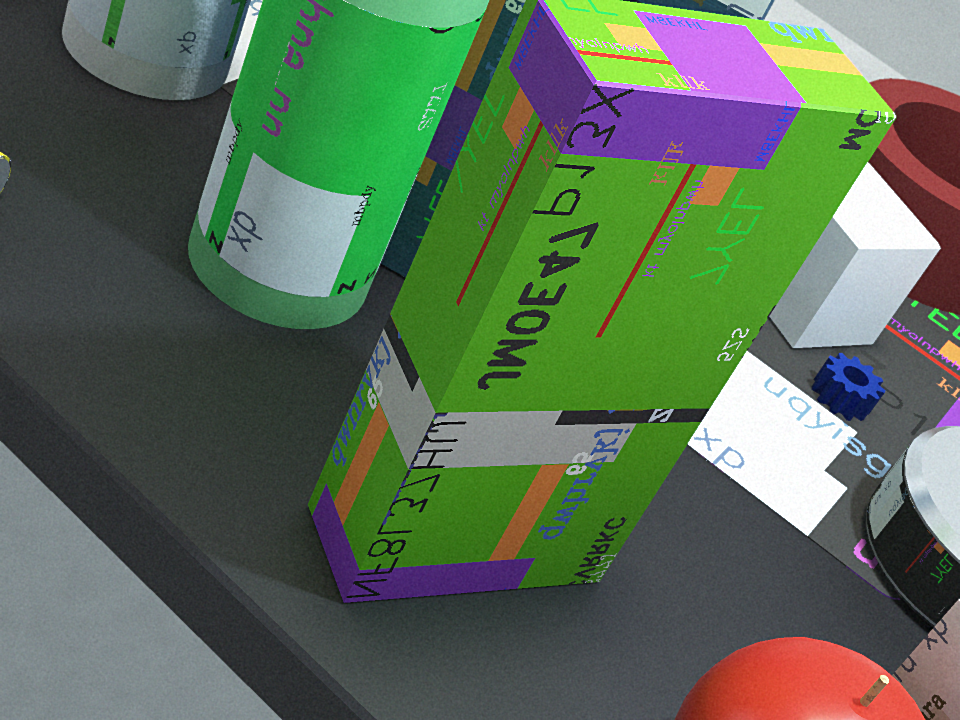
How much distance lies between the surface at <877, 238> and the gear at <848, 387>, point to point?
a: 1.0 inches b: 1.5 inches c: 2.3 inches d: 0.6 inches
c
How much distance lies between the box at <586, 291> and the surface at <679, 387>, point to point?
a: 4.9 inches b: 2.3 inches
b
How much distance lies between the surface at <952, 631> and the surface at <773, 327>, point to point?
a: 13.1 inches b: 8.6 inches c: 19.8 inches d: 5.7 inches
b
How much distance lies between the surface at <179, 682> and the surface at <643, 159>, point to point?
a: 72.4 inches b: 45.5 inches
b
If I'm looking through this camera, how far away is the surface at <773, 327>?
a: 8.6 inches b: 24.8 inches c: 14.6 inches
b
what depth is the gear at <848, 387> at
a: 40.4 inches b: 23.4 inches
b
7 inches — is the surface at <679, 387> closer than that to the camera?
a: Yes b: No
b
